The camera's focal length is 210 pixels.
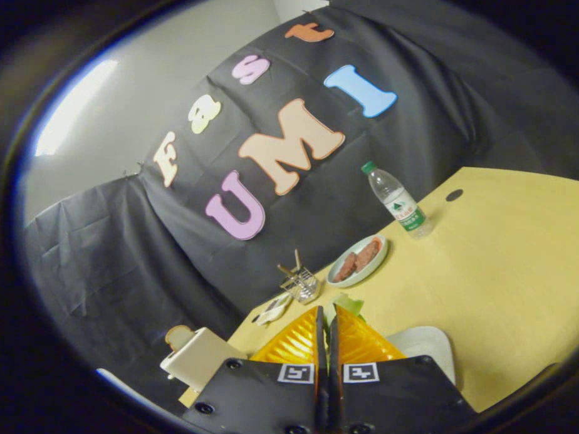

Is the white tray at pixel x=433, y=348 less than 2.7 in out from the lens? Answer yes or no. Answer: no
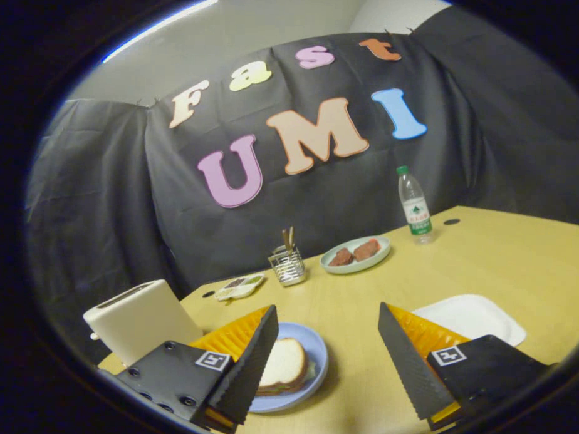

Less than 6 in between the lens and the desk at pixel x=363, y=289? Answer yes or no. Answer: no
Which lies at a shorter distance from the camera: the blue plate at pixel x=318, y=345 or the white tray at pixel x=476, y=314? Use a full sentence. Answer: Of the two, the blue plate at pixel x=318, y=345 and the white tray at pixel x=476, y=314, the one nearest the camera is the white tray.
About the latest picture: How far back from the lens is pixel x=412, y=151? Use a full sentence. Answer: The estimated depth of pixel x=412, y=151 from the camera is 28.2 in.
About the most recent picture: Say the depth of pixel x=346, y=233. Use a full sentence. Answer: Seen from the camera, pixel x=346, y=233 lies at a depth of 32.2 in.
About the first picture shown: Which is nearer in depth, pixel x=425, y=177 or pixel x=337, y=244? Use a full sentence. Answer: In the depth comparison of pixel x=425, y=177 and pixel x=337, y=244, the closer one is pixel x=425, y=177.
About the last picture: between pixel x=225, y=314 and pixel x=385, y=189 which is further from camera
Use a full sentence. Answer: Out of pixel x=225, y=314 and pixel x=385, y=189, the one further from the camera is pixel x=385, y=189.
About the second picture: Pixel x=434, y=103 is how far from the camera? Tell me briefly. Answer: The distance between the lens and pixel x=434, y=103 is 25.1 in.
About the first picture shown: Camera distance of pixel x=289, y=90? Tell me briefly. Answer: Along the camera's viewing axis, pixel x=289, y=90 is 29.5 in out.
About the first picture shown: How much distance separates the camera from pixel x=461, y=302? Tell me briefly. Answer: The camera's distance to pixel x=461, y=302 comes out to 6.8 in.
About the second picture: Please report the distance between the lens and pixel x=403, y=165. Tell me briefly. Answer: The depth of pixel x=403, y=165 is 28.9 in.
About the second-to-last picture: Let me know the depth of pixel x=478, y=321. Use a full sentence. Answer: Seen from the camera, pixel x=478, y=321 lies at a depth of 4.9 in.
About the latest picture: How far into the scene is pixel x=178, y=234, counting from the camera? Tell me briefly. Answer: Measured from the camera, pixel x=178, y=234 is 38.4 in away.
